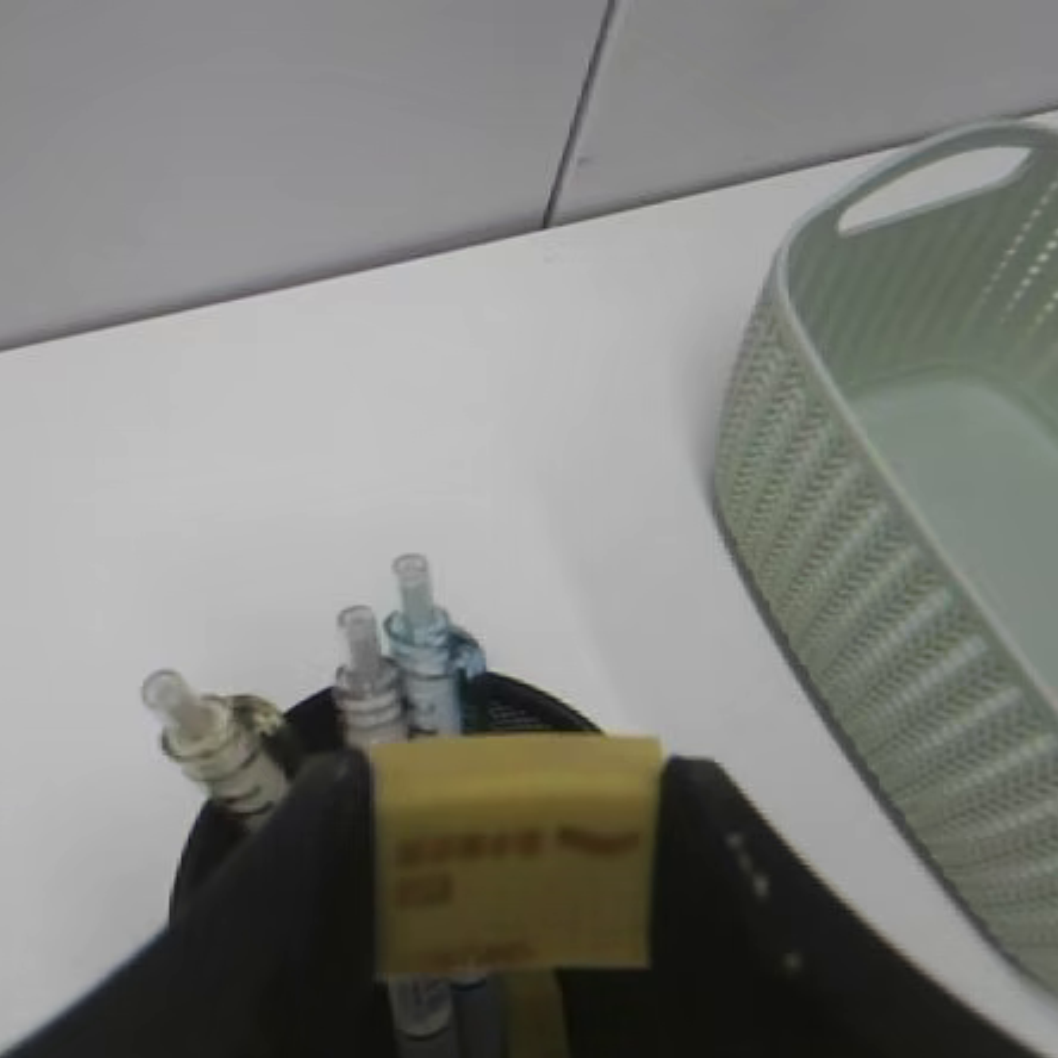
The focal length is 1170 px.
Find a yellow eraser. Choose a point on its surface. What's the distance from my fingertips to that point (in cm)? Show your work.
Where the fingertips would meet: at (512, 877), depth ≈ 12.0 cm
Yellow eraser: at (515, 839), depth ≈ 11.7 cm
Forward = object depth - fingertip depth = 11.7 - 12.0 = -0.3 cm
Right of the fingertips ≈ 0.0 cm
Down from the fingertips ≈ -0.5 cm
Straight-line distance = sqrt(forward^2 + right^2 + down^2) = sqrt((-0.3)^2 + 0.0^2 + (-0.5)^2) = 0.6 cm
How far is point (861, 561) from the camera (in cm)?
26.4
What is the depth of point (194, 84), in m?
0.29
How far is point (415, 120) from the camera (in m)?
0.33
